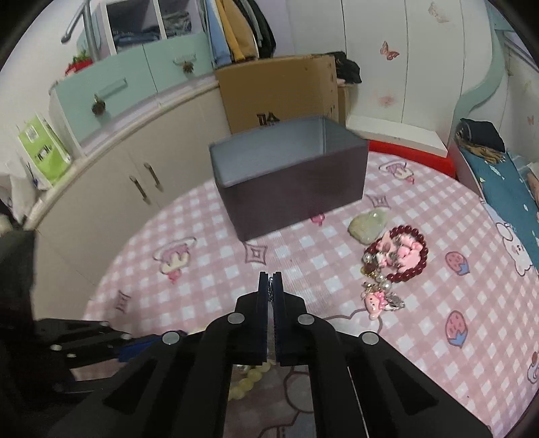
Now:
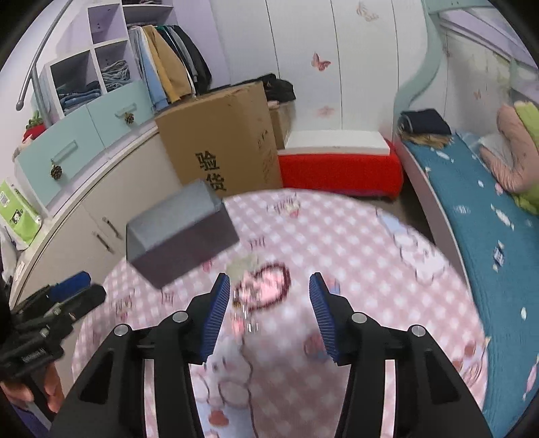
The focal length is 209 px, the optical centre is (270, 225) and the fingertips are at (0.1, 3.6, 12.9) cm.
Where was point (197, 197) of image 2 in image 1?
[314, 131]
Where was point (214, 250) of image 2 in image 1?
[327, 199]
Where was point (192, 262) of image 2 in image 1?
[296, 210]
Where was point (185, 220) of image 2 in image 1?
[300, 153]
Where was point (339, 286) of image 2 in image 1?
[467, 264]
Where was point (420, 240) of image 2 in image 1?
[514, 234]
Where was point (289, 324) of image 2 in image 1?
[430, 301]
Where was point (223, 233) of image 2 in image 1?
[350, 178]
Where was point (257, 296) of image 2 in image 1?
[396, 261]
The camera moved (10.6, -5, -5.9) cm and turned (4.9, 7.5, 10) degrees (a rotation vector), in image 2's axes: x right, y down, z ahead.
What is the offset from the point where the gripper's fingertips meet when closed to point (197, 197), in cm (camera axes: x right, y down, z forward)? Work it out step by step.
Match in image 1: (314, 131)
Lens distortion: too large to triangulate
Depth ~ 27.9 cm
Right of the camera ~ -10.3 cm
Down from the camera ~ -3.9 cm
From the fingertips = (right, down, depth) - fingertips = (-10.3, -3.9, 27.9) - (0.1, 3.6, 12.9) = (-10.4, -7.5, 15.0) cm
Between the fingers? no
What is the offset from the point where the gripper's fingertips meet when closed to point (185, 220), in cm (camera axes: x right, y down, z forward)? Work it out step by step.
Match in image 1: (300, 153)
Lens distortion: too large to triangulate
Depth ~ 24.0 cm
Right of the camera ~ -10.4 cm
Down from the camera ~ -0.7 cm
From the fingertips = (right, down, depth) - fingertips = (-10.4, -0.7, 24.0) - (0.1, 3.6, 12.9) = (-10.5, -4.3, 11.1) cm
Between the fingers? no
